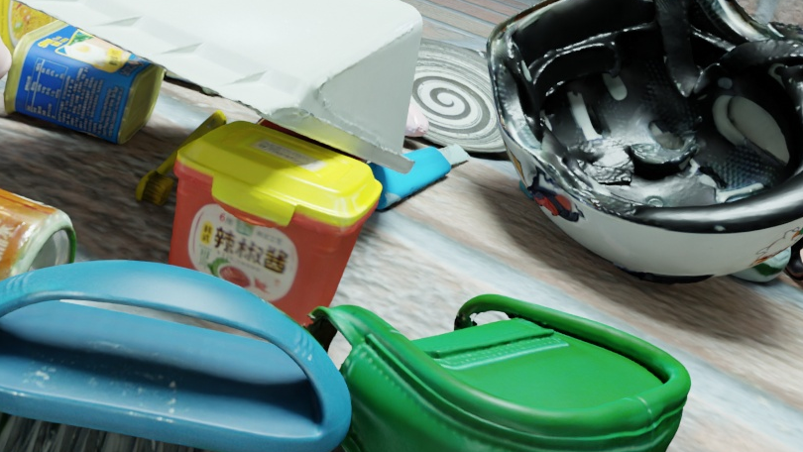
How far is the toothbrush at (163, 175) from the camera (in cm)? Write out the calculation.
Edge pixels: (215, 111), (145, 202)
Physical span across the line of sight ≈ 7.8 cm
Span in pixels = √((215 - 145)² + (202 - 111)²) = 115 px
Focal length ≈ 910 px
Depth = focal length × physical span / span in pixels = 910 × 7.8 / 115 = 61.7 cm
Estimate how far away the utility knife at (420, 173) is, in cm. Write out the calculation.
Edge pixels: (381, 189), (469, 155)
Physical span across the line of sight ≈ 7.4 cm
Span in pixels = √((469 - 381)² + (189 - 155)²) = 94 px
Depth = focal length × physical span / span in pixels = 910 × 7.4 / 94 = 71.6 cm
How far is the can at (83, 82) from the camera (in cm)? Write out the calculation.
Edge pixels: (12, 59), (157, 100)
Physical span across the line of sight ≈ 10.6 cm
Span in pixels = √((157 - 12)² + (100 - 59)²) = 151 px
Depth = focal length × physical span / span in pixels = 910 × 10.6 / 151 = 63.9 cm
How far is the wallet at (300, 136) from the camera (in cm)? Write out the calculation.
Edge pixels: (257, 121), (367, 161)
Physical span across the line of sight ≈ 9.0 cm
Span in pixels = √((367 - 257)² + (161 - 121)²) = 117 px
Depth = focal length × physical span / span in pixels = 910 × 9.0 / 117 = 70.0 cm
